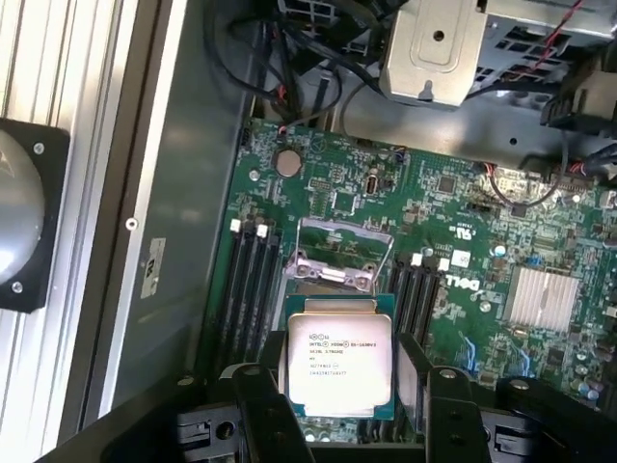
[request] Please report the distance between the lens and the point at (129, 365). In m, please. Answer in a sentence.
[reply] The estimated depth of the point at (129, 365) from the camera is 0.187 m.
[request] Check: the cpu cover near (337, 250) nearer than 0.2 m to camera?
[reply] No
